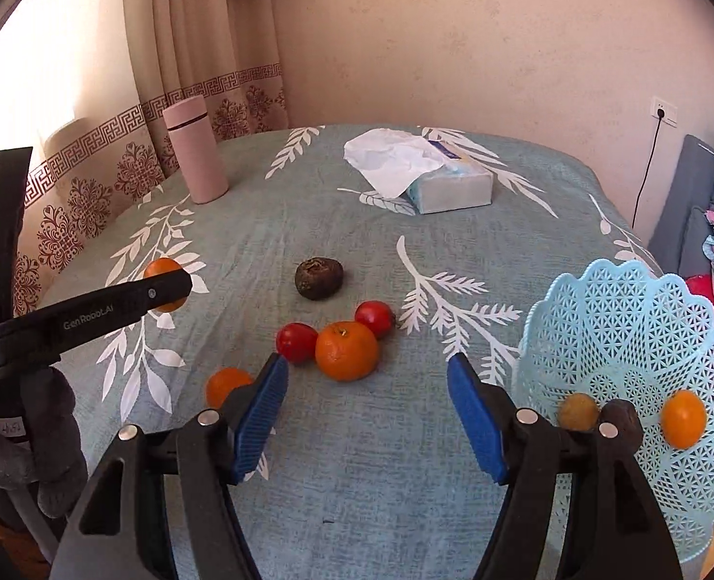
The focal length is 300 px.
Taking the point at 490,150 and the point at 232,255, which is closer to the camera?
the point at 232,255

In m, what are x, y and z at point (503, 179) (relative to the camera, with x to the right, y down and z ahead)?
(0.201, -0.152, 0.354)

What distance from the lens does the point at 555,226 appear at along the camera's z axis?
0.28 metres

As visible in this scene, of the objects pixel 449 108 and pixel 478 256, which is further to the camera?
pixel 449 108

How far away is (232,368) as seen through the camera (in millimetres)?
167

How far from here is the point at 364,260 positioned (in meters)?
0.27

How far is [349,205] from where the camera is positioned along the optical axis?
330 millimetres

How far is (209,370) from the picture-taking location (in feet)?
0.66

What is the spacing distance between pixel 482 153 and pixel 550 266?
0.25m

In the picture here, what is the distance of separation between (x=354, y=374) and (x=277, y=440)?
0.07m

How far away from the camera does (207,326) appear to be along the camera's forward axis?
0.23 metres

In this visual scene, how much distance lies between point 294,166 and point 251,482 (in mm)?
418

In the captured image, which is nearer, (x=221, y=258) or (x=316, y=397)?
(x=316, y=397)

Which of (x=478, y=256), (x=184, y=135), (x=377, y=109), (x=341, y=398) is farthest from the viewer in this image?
(x=377, y=109)

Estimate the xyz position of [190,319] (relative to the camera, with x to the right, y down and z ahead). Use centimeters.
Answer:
(-15.0, 2.7, 23.8)

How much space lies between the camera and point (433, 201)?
29.9 cm

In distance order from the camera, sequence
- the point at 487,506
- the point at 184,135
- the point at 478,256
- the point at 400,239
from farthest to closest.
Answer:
the point at 184,135, the point at 400,239, the point at 478,256, the point at 487,506

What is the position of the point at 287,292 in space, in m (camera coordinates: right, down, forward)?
(-0.060, 0.002, 0.252)

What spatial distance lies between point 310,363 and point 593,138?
4.037 feet

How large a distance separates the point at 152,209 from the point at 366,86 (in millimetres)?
838

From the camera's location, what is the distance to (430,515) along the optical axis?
0.12 meters

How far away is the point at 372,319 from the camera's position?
0.648 ft

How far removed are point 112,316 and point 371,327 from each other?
0.15 meters
